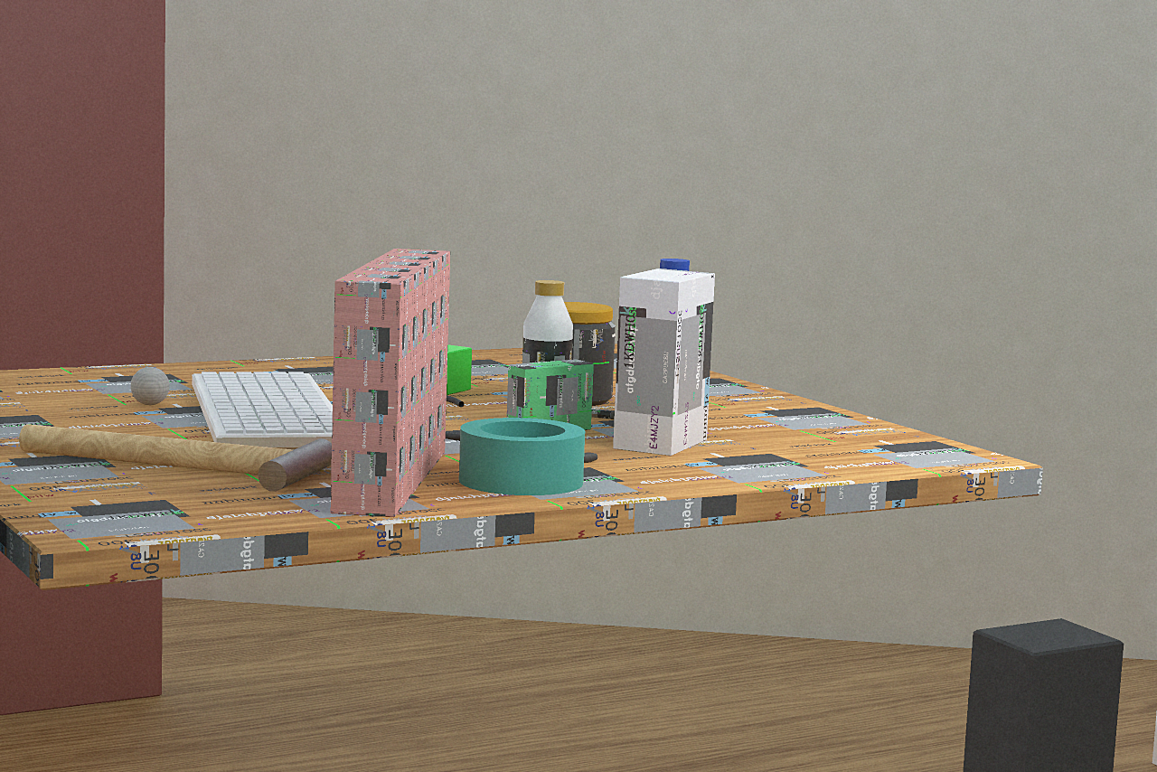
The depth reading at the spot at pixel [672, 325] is 1.97 m.
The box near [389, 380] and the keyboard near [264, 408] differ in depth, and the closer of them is the box.
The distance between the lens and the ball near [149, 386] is 2.13 m.
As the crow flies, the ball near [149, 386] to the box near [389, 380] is 0.54 m.
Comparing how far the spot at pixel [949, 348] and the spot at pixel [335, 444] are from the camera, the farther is the spot at pixel [949, 348].
